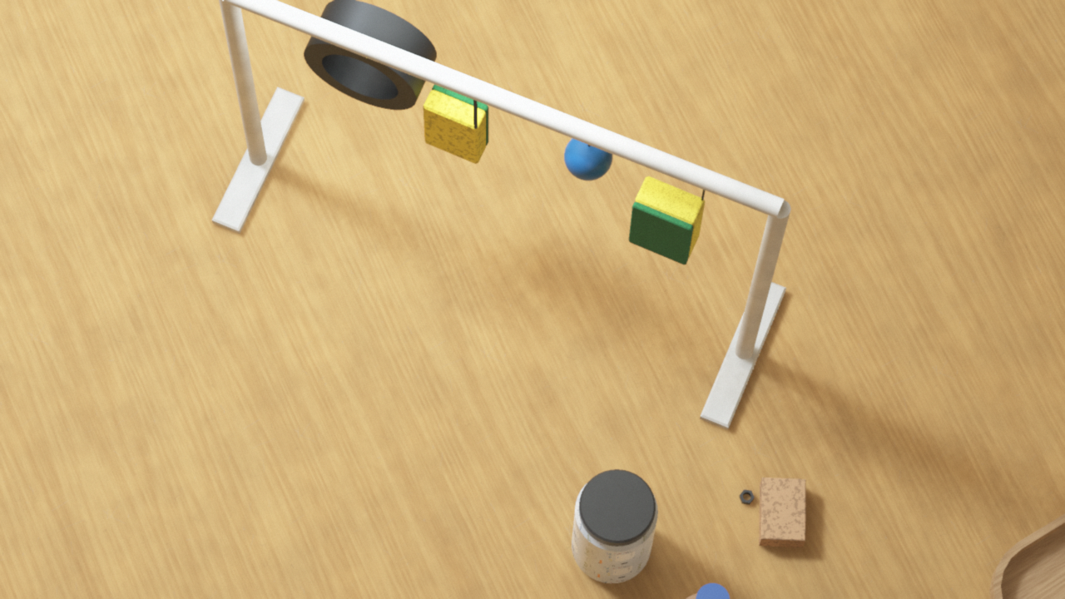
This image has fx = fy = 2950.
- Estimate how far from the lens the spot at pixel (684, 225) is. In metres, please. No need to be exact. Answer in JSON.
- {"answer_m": 2.6}
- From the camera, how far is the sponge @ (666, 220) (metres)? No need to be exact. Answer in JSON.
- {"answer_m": 2.6}
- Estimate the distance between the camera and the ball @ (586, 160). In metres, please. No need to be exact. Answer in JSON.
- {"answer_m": 2.6}
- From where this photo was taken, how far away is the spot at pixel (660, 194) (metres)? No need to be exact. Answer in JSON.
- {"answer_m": 2.6}
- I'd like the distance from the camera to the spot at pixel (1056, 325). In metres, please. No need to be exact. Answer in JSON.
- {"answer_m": 3.0}
